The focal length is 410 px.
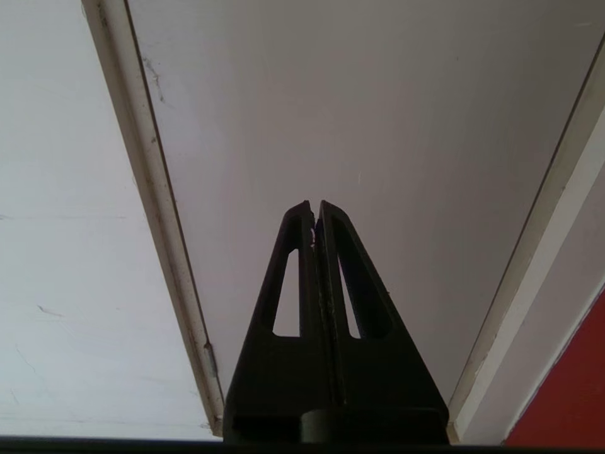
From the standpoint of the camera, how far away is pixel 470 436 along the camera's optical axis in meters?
0.948

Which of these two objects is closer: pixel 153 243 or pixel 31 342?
pixel 153 243

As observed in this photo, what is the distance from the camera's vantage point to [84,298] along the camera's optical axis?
68.2 centimetres

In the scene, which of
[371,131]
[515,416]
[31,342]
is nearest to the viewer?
[371,131]

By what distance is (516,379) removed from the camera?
0.801 m

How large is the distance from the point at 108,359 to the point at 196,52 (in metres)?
0.627

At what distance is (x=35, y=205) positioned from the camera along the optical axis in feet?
1.843

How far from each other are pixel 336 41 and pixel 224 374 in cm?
69.1

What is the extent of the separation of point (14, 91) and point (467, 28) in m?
0.512

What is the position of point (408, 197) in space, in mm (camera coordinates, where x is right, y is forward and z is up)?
(147, 588, 41)

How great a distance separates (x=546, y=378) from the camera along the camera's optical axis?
0.777 metres

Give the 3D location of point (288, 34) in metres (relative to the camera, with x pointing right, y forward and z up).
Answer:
(-0.015, 0.455, 0.211)

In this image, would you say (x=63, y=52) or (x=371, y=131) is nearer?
(x=63, y=52)

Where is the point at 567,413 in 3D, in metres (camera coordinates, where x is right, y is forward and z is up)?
(0.449, 0.719, -0.318)

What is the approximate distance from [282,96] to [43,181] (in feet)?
1.114

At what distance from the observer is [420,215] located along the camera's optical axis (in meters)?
0.609

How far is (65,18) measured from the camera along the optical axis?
412 mm

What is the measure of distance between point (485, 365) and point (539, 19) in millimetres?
619

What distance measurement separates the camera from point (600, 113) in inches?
20.06

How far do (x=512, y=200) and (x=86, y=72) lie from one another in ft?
1.862

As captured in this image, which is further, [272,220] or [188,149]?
[272,220]

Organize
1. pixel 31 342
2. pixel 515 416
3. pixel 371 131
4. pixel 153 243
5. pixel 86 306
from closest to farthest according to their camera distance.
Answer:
pixel 371 131, pixel 153 243, pixel 86 306, pixel 31 342, pixel 515 416

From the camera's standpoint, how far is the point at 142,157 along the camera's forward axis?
1.775 ft
